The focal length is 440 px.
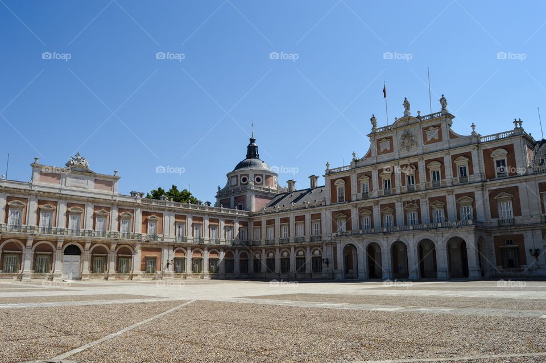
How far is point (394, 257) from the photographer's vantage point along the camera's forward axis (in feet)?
143

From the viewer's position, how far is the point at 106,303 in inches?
511

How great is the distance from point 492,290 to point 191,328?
15639mm

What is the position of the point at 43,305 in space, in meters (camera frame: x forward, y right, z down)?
(11.90, -6.20, 3.36)

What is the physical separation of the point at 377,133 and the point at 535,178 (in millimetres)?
14935

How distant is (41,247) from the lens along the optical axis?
133ft

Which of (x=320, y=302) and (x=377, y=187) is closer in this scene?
(x=320, y=302)

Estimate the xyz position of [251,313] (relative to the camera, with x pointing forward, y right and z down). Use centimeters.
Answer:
(1043, -51, 312)

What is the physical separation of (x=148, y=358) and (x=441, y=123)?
4002 cm

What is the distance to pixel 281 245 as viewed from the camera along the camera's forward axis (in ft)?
174

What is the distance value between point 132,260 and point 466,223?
32.2m

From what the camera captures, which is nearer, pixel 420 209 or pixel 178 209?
pixel 420 209

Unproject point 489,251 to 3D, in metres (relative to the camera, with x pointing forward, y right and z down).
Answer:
(37.09, 18.23, 5.92)

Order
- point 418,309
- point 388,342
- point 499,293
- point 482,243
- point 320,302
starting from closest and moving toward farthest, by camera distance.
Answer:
point 388,342
point 418,309
point 320,302
point 499,293
point 482,243

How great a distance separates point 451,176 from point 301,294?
88.3 ft

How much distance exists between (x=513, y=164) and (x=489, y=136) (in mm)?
3250

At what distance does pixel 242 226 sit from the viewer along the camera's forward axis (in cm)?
5659

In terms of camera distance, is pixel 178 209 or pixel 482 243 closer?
pixel 482 243

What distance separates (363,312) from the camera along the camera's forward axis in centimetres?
1034

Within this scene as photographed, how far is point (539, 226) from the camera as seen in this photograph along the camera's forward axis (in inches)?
1355

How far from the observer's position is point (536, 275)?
110ft

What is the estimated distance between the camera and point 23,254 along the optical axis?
1548 inches

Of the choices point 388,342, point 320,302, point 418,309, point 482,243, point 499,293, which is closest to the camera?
point 388,342
